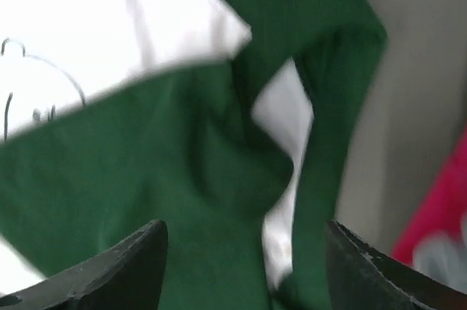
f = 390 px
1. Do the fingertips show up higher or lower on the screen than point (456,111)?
The fingertips are lower in the picture.
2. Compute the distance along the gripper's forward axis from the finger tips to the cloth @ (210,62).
That'd be 10.8 cm.
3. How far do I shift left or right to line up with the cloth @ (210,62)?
It's 2.1 cm left.
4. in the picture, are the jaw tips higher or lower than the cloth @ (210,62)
In the picture, the jaw tips appear lower than the cloth @ (210,62).
